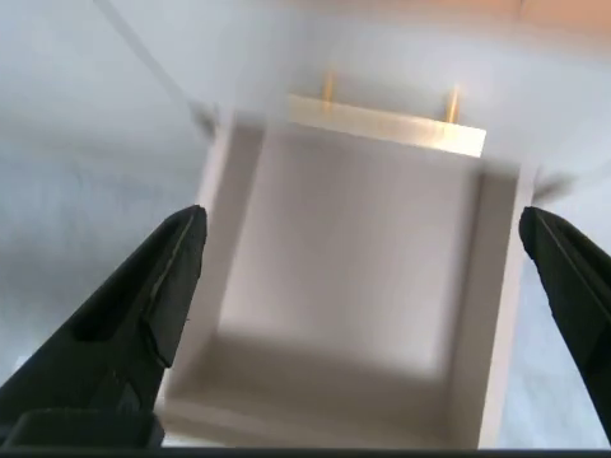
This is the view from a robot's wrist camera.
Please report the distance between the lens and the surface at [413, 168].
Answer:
595 mm.
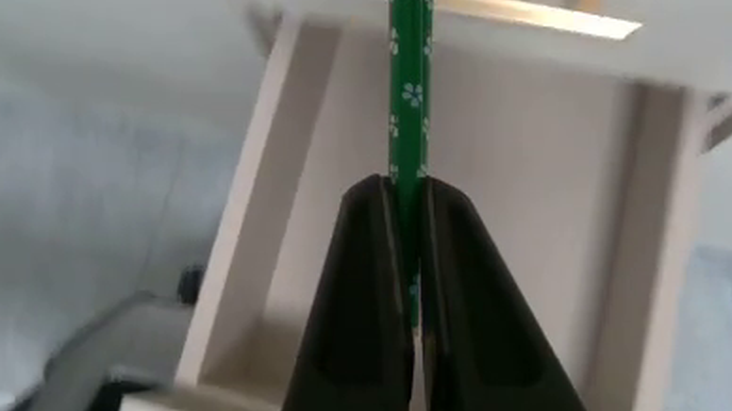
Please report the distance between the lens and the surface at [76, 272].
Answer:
1060 mm.
